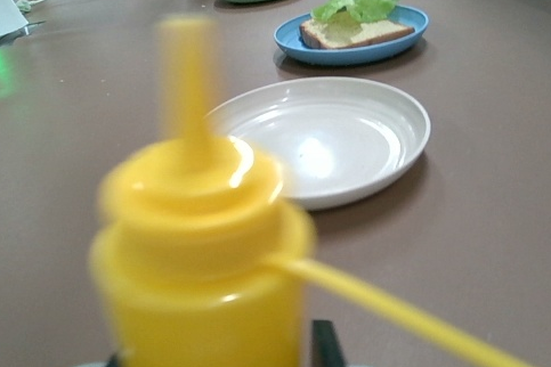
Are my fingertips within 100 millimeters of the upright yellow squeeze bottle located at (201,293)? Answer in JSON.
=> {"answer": true}
